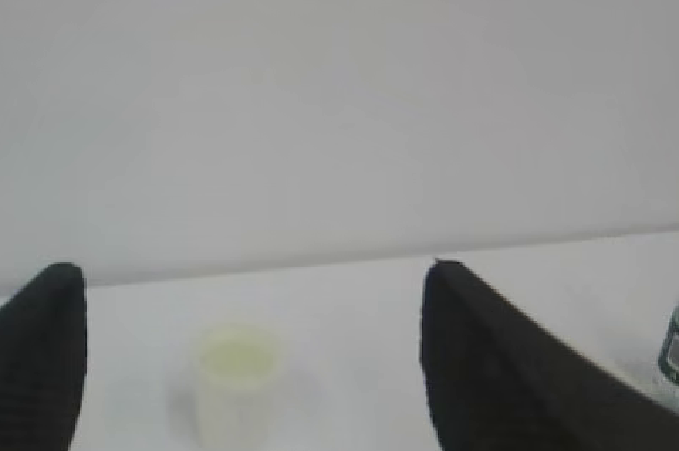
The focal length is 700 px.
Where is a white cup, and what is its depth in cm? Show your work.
Location: (236, 359)
Edges: (196, 391), (273, 391)
Span in pixels = 273 - 196 = 77 px
Actual span ~ 5.6 cm
Depth = focal length * actual span / span in pixels = 700 * 5.6 / 77 = 50.9 cm
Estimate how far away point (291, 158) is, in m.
0.710
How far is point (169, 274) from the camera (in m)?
0.744
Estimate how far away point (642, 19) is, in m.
0.697
